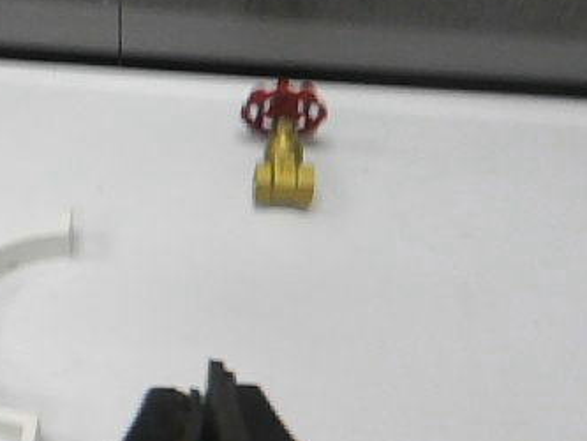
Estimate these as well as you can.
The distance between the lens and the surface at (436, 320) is 46.2 cm.
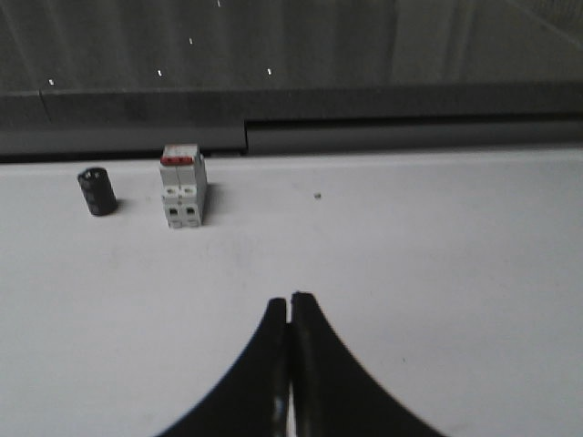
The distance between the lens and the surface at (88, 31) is 68.2 cm.
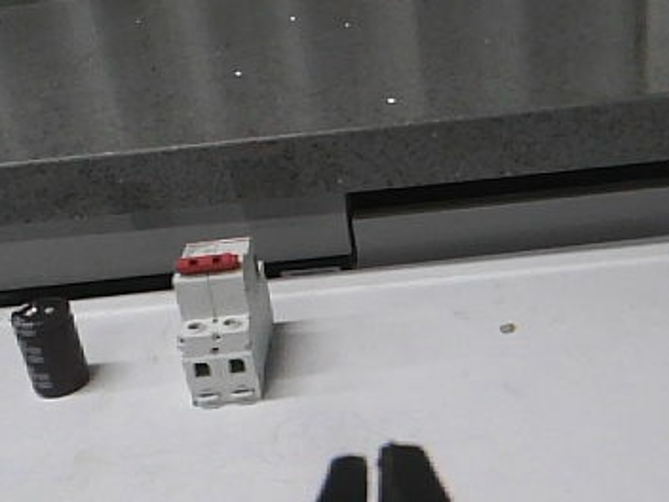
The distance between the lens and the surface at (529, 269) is 56.2 cm.
